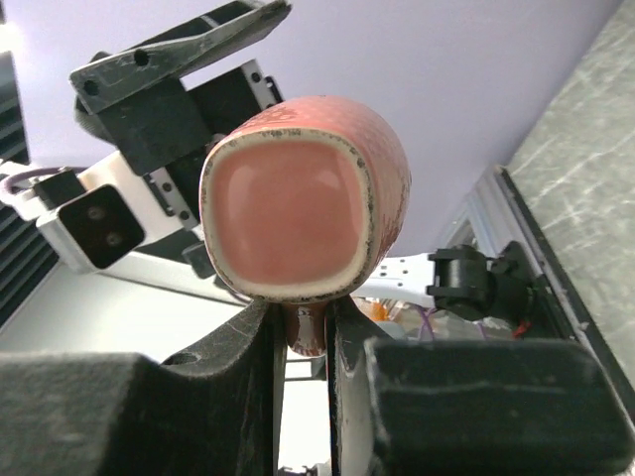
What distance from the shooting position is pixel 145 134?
21.8cm

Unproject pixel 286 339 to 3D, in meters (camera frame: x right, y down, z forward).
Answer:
(-0.011, 0.030, 0.113)

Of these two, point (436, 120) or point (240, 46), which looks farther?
point (436, 120)

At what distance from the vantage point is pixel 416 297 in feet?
1.70

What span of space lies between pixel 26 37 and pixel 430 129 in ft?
2.27

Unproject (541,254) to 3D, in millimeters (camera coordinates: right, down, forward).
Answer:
(305, 27, 547)

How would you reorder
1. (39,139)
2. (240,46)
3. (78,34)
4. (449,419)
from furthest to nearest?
(39,139)
(78,34)
(240,46)
(449,419)

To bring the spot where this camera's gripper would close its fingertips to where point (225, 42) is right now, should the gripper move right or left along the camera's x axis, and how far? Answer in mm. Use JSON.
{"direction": "left", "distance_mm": 41}

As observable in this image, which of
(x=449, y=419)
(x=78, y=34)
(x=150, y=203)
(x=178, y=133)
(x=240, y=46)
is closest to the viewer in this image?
(x=449, y=419)

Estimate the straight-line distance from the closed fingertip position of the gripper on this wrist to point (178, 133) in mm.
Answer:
132

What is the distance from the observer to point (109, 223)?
0.23 m

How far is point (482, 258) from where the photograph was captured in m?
0.51

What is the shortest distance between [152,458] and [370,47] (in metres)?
0.66

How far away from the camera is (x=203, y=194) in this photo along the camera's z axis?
0.09m

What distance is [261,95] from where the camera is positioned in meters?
0.24

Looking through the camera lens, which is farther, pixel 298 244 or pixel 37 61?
pixel 37 61

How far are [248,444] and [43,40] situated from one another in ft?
2.63

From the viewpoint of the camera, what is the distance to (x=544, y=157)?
59.7cm

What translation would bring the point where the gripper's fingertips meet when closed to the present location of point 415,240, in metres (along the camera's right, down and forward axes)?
(0.205, -0.005, 0.726)

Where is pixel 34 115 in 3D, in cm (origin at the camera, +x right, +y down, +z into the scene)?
(-54.5, -22.5, 72.3)

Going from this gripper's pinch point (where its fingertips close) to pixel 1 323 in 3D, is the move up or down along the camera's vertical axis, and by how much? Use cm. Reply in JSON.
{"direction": "down", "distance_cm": 46.0}

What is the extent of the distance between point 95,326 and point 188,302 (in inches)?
21.59

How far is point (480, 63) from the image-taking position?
24.26 inches

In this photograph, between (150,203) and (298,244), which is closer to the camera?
(298,244)

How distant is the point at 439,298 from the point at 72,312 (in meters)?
2.42

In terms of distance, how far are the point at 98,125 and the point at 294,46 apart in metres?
0.47

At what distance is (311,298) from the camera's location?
0.330 feet
